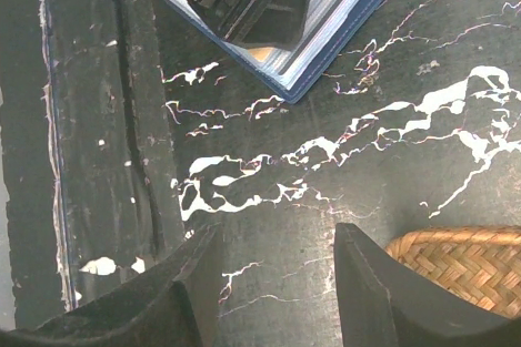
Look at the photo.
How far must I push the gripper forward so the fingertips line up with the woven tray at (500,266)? 0.040 m.
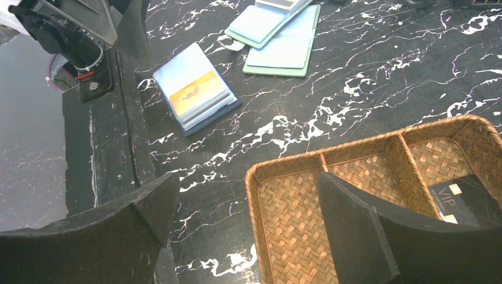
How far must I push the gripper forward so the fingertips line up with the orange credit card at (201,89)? 0.253 m.
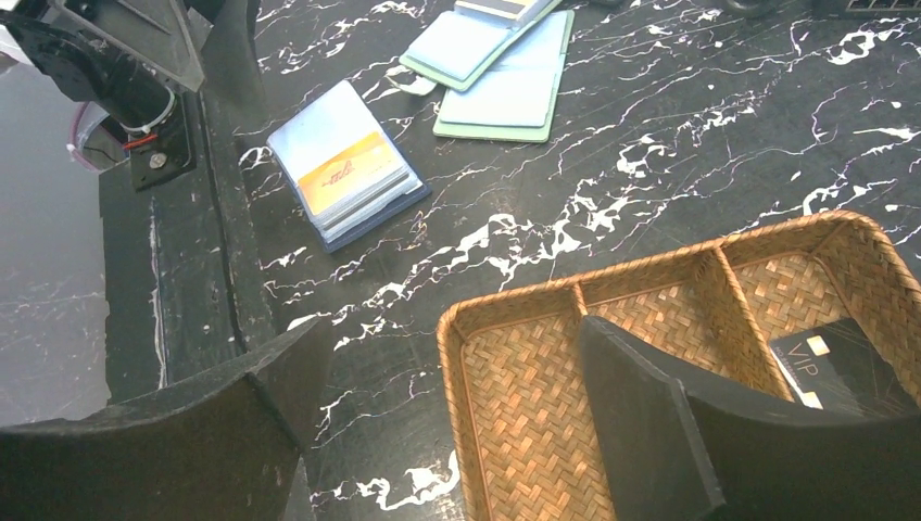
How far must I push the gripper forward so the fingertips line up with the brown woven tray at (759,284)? 0.105 m.
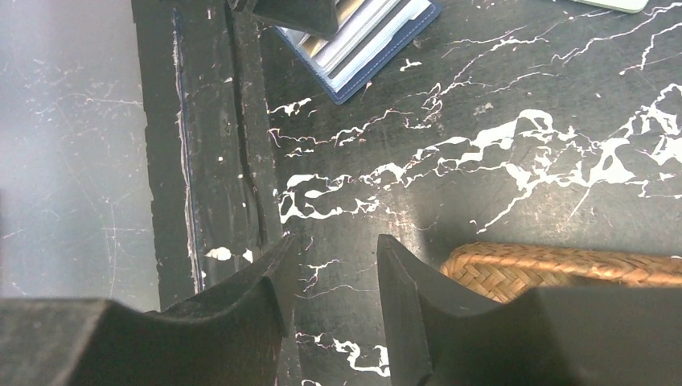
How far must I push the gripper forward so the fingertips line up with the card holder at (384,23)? 0.176 m.
